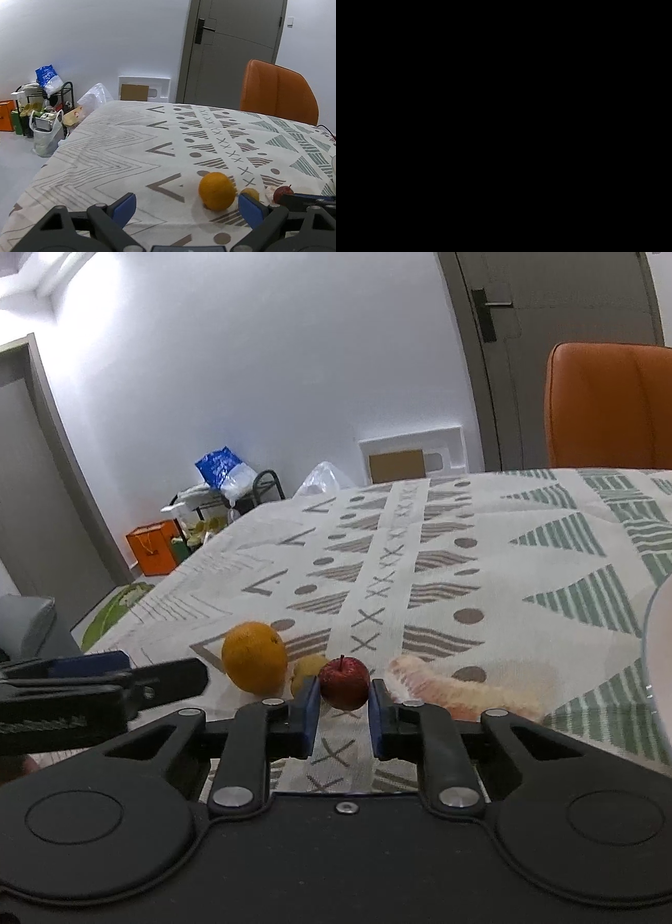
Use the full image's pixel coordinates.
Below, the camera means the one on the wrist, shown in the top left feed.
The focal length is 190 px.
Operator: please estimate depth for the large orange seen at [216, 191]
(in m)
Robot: 0.19
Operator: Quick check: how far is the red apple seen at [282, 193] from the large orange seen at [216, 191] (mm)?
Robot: 70
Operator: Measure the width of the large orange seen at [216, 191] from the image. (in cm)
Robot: 4
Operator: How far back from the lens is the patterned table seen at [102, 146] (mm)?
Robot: 264
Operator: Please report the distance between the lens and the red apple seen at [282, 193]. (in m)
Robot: 0.17
